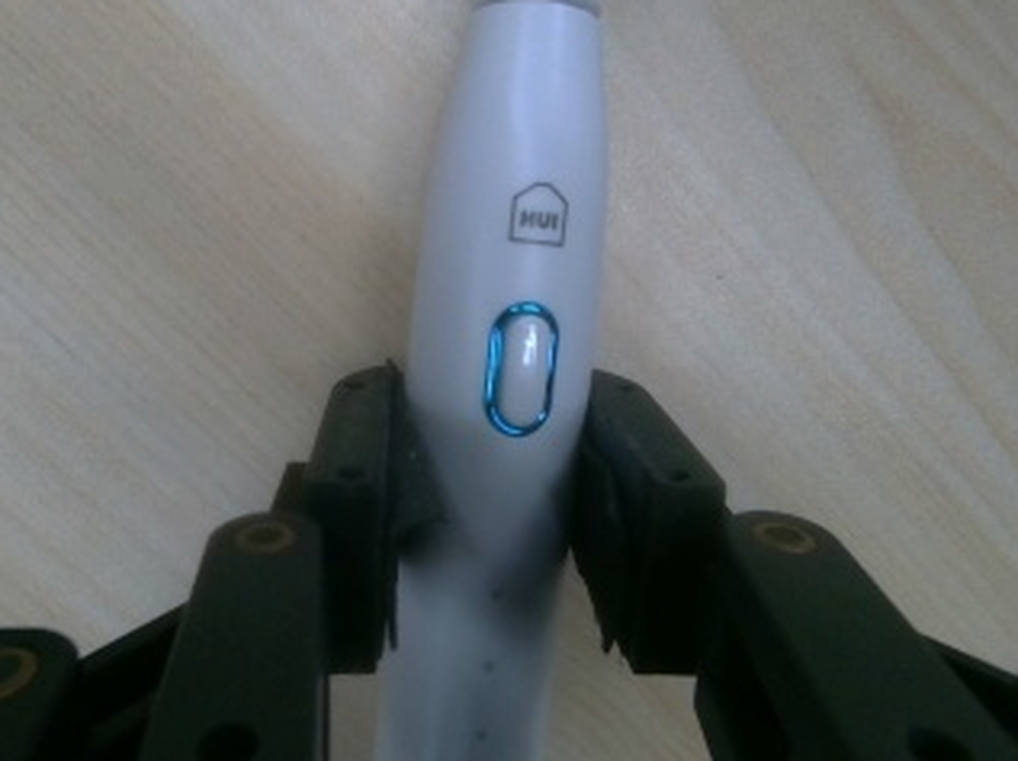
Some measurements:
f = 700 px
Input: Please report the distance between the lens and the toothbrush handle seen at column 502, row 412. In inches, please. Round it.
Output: 3 inches
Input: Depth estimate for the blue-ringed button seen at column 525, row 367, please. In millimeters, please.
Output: 82 millimeters
